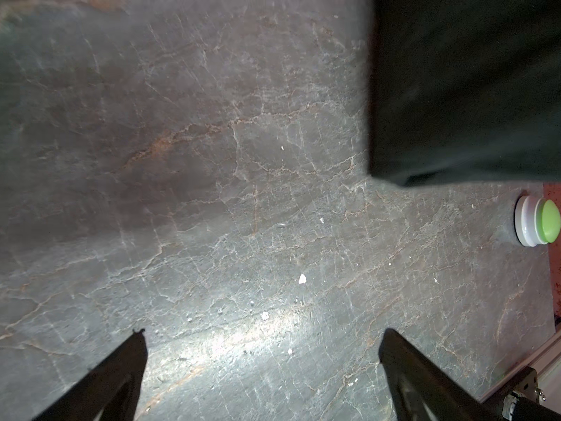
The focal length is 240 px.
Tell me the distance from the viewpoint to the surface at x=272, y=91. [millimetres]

Its depth is about 226 mm.

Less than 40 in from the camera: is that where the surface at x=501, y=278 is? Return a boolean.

true

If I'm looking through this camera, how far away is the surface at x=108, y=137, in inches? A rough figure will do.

That's 6 in.

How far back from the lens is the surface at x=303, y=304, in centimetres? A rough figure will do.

I'd estimate 24 cm.

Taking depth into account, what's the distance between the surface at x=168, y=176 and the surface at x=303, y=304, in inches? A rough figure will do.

Roughly 7 in.

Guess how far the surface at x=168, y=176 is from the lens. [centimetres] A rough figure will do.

I'd estimate 18 cm.

